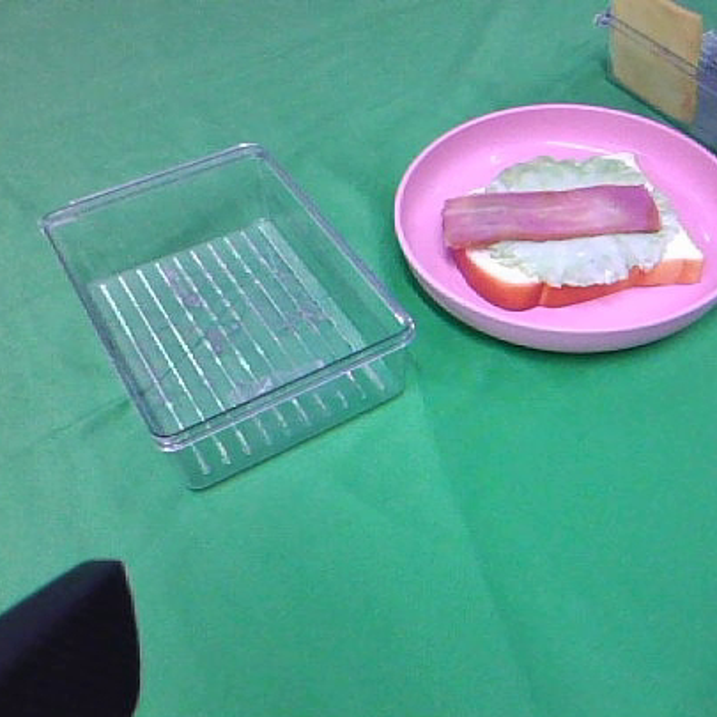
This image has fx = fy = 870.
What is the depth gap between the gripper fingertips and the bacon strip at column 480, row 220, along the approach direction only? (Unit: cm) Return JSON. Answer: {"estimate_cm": 40.7}
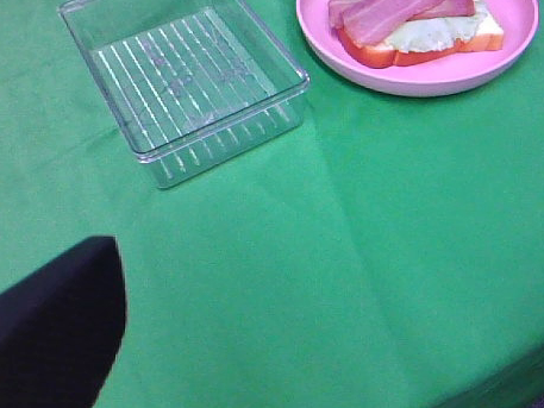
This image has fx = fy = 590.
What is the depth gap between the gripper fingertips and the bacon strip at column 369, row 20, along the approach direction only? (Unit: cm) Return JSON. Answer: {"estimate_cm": 38.7}
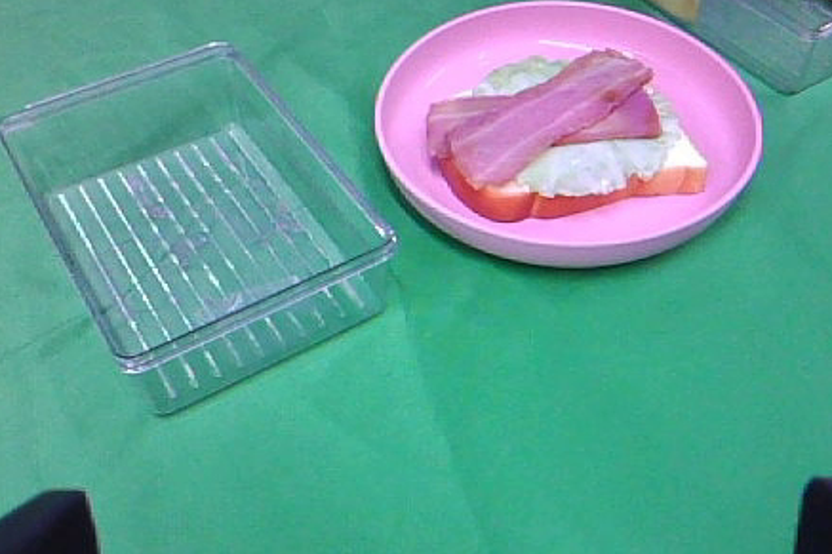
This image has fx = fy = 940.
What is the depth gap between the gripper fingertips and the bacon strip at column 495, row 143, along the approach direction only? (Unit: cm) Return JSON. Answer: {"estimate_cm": 38.8}
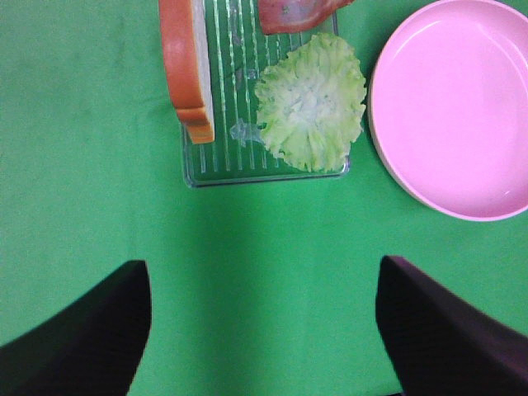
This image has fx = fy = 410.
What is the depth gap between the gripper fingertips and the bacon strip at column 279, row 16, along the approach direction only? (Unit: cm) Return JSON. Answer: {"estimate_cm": 30.7}
